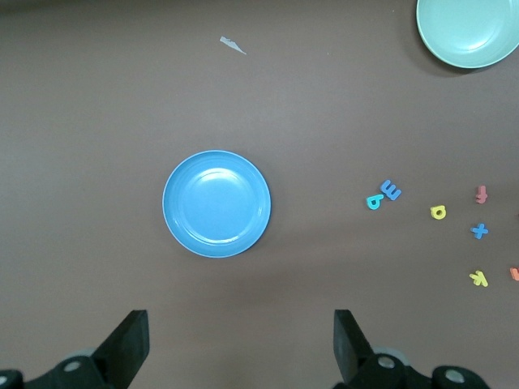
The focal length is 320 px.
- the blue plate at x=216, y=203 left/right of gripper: Left
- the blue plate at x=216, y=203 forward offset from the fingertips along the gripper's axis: 0.43 m
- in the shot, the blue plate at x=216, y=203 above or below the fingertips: Above
